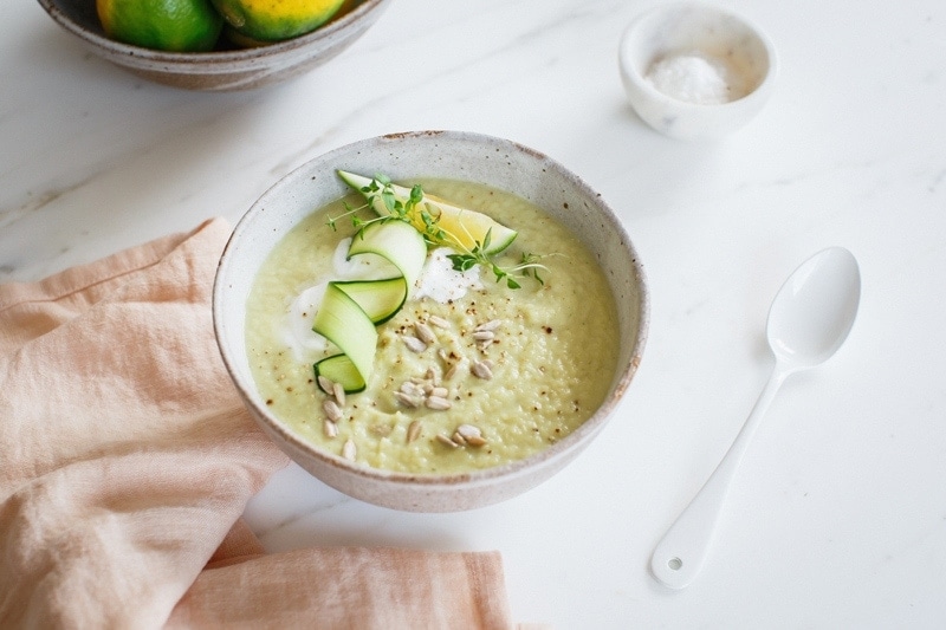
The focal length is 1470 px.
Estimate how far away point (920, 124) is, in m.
0.694
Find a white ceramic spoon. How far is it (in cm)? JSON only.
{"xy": [795, 349], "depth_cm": 59.8}
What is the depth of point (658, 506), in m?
0.559
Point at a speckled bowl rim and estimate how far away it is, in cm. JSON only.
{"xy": [458, 478], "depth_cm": 49.2}
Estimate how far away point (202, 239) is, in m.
0.610
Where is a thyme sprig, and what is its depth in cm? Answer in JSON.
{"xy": [436, 233], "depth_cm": 57.6}
